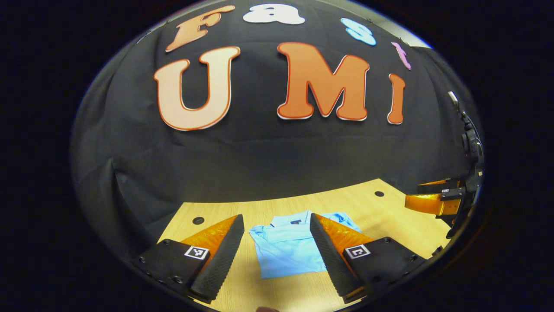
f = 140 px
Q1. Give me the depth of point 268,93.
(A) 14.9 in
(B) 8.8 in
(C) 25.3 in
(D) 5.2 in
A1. (A)

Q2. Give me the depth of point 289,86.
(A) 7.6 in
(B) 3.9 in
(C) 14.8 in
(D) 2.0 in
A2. (C)

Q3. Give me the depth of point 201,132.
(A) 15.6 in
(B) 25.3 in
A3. (A)

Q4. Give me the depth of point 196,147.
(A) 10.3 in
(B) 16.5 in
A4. (B)

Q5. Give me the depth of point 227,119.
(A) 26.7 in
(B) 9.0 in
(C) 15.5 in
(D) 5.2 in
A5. (C)

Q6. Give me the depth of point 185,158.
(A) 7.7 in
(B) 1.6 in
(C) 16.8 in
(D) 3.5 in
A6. (C)

